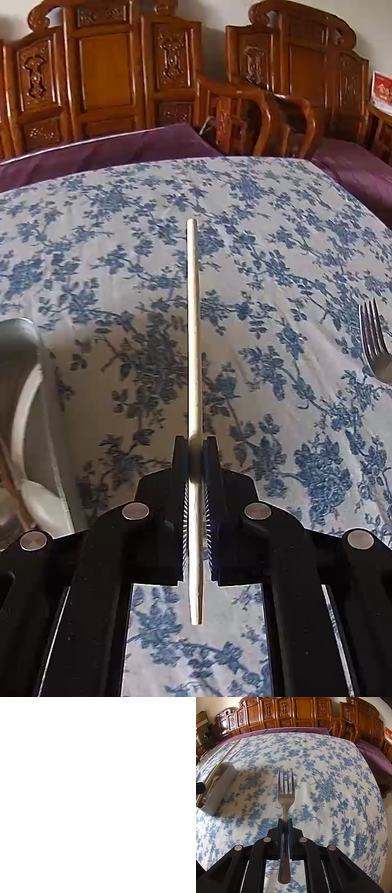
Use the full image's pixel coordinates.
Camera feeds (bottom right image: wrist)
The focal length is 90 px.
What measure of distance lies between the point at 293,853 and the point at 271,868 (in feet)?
0.44

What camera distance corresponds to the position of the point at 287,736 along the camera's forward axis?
1.546ft

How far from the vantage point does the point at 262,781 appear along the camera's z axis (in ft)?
0.89

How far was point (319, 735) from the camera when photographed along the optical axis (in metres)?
0.48

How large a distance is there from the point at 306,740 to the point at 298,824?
43.2 centimetres

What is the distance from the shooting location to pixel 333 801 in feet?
0.74

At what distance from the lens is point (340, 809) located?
210mm

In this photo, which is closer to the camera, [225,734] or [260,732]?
[260,732]

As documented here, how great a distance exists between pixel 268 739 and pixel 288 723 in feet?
2.48

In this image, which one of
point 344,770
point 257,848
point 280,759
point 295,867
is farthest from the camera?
point 280,759

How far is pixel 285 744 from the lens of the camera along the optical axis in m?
0.41

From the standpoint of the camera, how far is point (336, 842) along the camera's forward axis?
16.7 cm

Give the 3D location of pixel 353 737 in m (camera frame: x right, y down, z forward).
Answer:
(0.498, -0.463, 0.532)

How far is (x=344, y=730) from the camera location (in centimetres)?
46.5

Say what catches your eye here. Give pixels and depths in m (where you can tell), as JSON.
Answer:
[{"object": "chopstick", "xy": [214, 769]}, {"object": "tray", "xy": [224, 776], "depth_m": 0.244}, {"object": "metal fork", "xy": [285, 793]}]

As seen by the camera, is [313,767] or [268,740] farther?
[268,740]

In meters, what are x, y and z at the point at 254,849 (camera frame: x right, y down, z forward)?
(-0.031, 0.044, 0.060)

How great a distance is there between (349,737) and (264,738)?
2.317 feet
